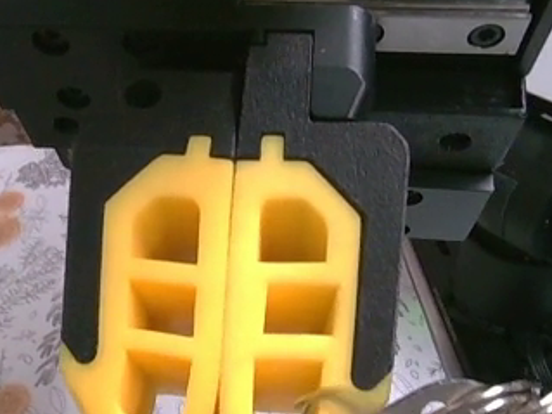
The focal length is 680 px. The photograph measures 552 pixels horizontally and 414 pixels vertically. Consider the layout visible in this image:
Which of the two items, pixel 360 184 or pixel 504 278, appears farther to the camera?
pixel 504 278

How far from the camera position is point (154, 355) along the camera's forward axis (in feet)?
0.332

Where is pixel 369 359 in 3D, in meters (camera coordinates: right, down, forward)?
(0.013, 0.022, 0.100)

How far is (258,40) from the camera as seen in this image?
0.364ft

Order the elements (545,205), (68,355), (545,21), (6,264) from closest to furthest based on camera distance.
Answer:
(68,355) < (545,21) < (545,205) < (6,264)

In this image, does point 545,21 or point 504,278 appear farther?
point 504,278

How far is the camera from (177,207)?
0.352 feet

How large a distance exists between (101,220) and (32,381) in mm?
331

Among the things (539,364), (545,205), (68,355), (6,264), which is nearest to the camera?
(68,355)

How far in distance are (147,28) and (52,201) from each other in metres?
0.468

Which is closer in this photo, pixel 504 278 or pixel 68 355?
pixel 68 355

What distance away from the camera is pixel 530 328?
0.404 metres

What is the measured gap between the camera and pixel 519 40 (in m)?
0.125

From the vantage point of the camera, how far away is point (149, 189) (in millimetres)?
105

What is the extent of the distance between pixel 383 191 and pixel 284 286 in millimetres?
20

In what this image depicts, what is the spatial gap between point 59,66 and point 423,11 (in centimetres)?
6.3

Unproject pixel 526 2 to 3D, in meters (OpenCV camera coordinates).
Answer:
(0.041, -0.034, 0.120)

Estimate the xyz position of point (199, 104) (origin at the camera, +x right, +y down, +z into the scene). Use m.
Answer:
(-0.013, -0.017, 0.110)

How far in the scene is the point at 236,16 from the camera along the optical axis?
11.2 centimetres

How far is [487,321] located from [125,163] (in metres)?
0.344

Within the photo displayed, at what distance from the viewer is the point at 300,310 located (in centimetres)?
10.7

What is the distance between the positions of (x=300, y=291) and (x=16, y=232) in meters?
0.459

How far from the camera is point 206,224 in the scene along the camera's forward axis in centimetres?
10.4
